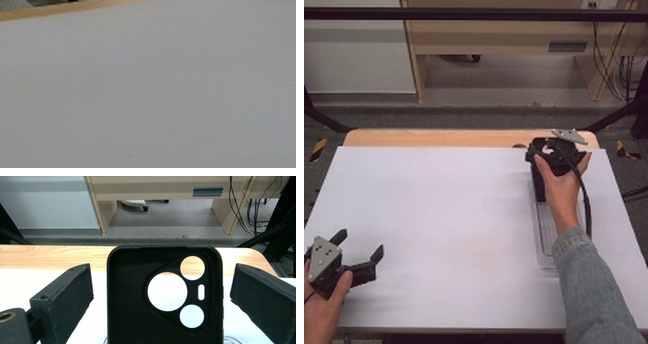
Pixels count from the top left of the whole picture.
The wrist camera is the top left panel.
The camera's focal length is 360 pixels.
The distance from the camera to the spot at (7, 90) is 11 inches.
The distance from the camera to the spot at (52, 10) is 19 inches.
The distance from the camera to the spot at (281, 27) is 16 inches.
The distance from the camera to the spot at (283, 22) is 17 inches.
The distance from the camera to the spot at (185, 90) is 11 inches.
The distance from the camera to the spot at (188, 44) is 14 inches.
